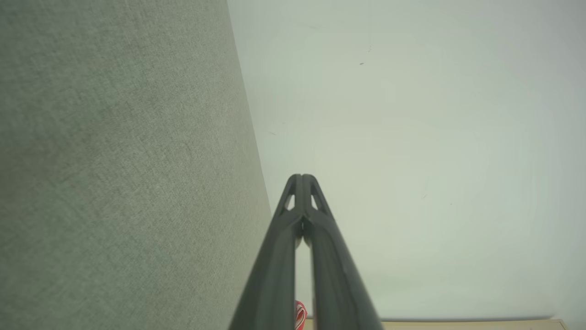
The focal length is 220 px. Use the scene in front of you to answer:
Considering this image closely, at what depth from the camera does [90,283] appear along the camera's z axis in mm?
122

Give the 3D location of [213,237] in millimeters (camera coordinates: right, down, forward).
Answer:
(-96, 75, 258)

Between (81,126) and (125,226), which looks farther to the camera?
(125,226)

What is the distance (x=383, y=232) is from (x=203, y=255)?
60.4cm

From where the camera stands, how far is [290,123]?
615 mm

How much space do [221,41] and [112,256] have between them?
0.292 meters

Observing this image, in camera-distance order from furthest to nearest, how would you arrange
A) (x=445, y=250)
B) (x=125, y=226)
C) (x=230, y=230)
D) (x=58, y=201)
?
(x=445, y=250) > (x=230, y=230) > (x=125, y=226) > (x=58, y=201)

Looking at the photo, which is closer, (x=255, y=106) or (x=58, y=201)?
(x=58, y=201)

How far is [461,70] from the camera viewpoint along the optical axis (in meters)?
0.458

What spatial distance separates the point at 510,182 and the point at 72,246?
32.77 inches

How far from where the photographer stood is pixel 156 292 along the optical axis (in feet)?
0.563

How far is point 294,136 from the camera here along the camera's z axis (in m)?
0.632

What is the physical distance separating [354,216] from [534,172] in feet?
1.568

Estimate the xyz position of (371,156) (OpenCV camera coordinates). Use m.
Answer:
(0.202, -0.047, 0.588)

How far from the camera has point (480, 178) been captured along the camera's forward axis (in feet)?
1.878

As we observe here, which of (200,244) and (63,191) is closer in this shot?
(63,191)

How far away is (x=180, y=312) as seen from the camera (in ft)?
0.654

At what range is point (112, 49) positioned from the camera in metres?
0.132

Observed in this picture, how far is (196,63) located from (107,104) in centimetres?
12.4

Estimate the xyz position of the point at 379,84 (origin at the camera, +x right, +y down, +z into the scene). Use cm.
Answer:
(19.9, -21.2, 51.8)

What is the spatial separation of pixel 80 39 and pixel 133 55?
36 millimetres

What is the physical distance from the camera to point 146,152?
0.160m

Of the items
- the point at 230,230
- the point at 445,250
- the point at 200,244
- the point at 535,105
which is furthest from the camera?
the point at 445,250
